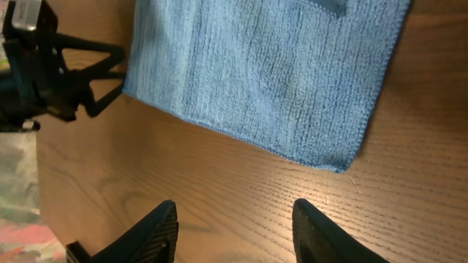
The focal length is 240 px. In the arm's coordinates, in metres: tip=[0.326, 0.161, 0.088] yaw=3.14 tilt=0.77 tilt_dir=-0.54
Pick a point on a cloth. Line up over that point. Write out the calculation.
Cloth: pixel (262, 69)
Where the gripper would land: (320, 172)
Offset right in the image ≈ -0.047 m
Offset up in the image ≈ 0.079 m
Image right, in the arm's axes = (cos(yaw), sin(yaw)) = (cos(3.14), sin(3.14)) = (-1.000, 0.002)
Image up, in the arm's axes = (-sin(yaw), cos(yaw)) = (-0.002, -1.000)
Move = offset right × image right + offset up × image up = -0.047 × (-1.000, 0.002) + 0.079 × (-0.002, -1.000) = (0.047, -0.079) m
Goal = tip + move = (0.326, 0.161) + (0.047, -0.079) = (0.373, 0.082) m
Length of the move = √(0.047² + (-0.079)²) = 0.092 m
Lined up to begin with (within 0.02 m)? 0.092 ≥ 0.02, so no
